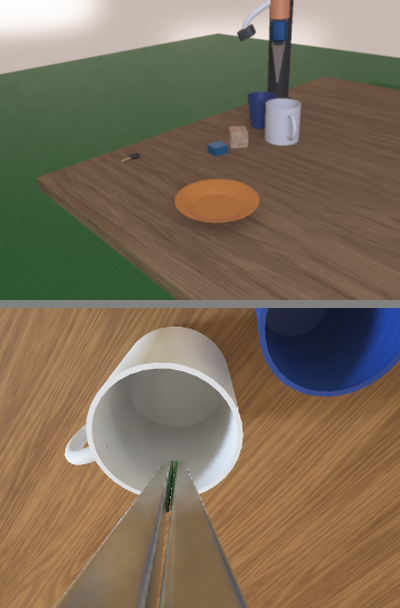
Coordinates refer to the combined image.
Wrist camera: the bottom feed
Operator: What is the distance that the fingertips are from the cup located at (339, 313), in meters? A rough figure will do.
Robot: 0.17 meters.
